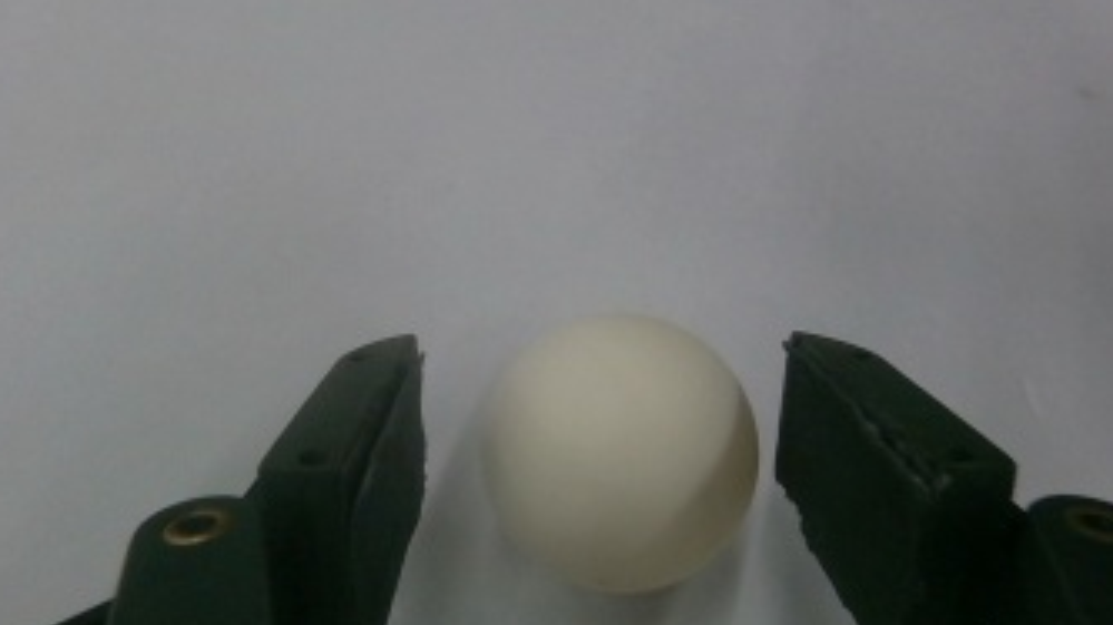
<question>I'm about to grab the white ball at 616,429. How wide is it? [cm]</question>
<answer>3.5 cm.</answer>
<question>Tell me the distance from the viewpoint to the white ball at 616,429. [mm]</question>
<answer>95 mm.</answer>
